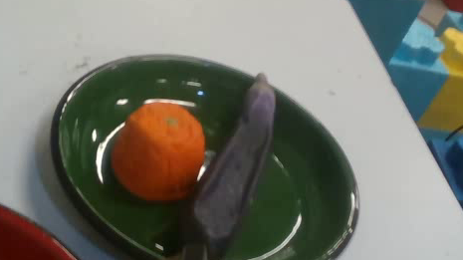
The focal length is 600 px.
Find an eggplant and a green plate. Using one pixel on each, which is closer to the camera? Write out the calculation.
Eggplant: pixel (227, 186), depth ≈ 39.5 cm
Green plate: pixel (300, 222), depth ≈ 44.4 cm
Comparison: 39.5 < 44.4
Answer: eggplant
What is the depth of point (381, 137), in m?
0.572
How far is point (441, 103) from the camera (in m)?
1.359
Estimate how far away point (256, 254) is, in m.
0.410
